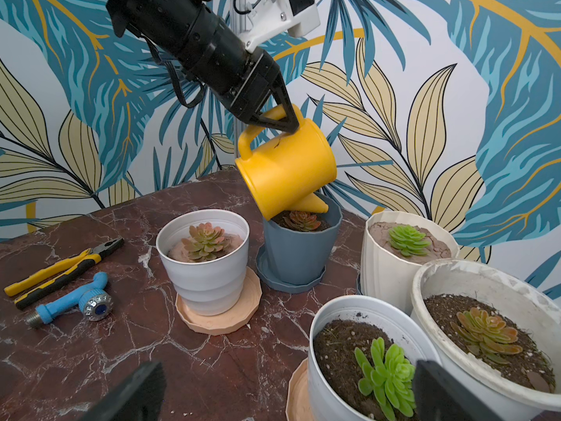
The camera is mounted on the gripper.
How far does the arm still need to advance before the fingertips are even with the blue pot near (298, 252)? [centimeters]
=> 24.7 centimeters
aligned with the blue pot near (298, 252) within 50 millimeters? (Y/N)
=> N
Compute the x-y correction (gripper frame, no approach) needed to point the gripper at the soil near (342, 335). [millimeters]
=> 52 millimeters to the right, then 118 millimeters down
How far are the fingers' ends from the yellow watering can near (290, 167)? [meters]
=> 0.256 meters
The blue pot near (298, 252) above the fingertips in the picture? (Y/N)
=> Y
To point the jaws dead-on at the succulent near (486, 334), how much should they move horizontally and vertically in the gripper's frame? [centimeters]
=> 19.7 centimeters to the right, then 12.2 centimeters down
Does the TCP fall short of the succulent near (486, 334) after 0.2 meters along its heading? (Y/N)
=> N
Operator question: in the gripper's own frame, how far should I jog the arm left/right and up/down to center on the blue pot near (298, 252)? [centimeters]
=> 1.2 centimeters to the right, then 10.8 centimeters down
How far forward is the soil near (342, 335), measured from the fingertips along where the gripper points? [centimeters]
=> 12.2 centimeters
